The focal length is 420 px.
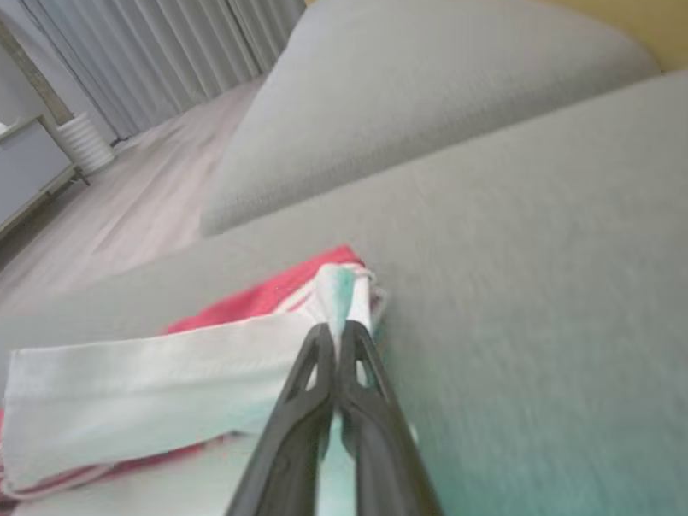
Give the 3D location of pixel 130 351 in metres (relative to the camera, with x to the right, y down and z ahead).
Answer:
(-0.077, 0.034, 0.148)

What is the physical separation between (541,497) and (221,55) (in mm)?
3713

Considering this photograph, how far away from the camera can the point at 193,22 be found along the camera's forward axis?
3.199 metres

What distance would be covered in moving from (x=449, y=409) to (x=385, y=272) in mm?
83

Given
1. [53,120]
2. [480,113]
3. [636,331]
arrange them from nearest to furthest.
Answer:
[636,331]
[480,113]
[53,120]

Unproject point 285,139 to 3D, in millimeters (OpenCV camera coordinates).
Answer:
(-74, -146, 541)

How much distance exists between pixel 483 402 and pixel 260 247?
0.643 ft

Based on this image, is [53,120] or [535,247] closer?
[535,247]

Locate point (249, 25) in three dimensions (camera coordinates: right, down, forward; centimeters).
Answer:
(-69.1, -168.3, 321.4)

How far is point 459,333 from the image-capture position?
0.515 feet

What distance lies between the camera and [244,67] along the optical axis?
3361 millimetres

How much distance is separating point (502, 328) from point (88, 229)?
222.6 centimetres

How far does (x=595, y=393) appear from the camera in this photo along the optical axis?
0.122 meters

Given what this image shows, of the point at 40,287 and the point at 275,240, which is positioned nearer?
the point at 275,240

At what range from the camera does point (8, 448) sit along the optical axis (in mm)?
137

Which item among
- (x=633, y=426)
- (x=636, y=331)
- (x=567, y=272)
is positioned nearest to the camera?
(x=633, y=426)

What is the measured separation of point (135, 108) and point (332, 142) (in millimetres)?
3619

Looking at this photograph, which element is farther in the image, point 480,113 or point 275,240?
point 480,113

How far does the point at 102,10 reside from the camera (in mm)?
3125

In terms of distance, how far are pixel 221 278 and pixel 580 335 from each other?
0.203 meters

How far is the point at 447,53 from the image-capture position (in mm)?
539

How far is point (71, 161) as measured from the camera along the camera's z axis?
2699 millimetres

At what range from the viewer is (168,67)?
3.356 m
